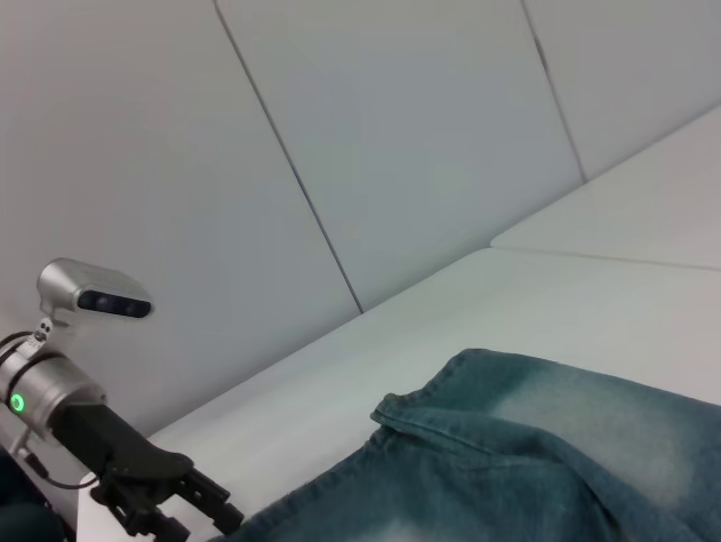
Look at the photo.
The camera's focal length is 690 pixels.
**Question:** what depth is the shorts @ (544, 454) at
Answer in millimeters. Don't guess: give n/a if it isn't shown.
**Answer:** 413 millimeters

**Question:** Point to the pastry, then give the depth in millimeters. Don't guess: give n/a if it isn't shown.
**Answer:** n/a

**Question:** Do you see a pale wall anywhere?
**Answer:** Yes

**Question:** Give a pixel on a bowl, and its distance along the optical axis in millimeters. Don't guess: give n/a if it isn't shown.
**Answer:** n/a

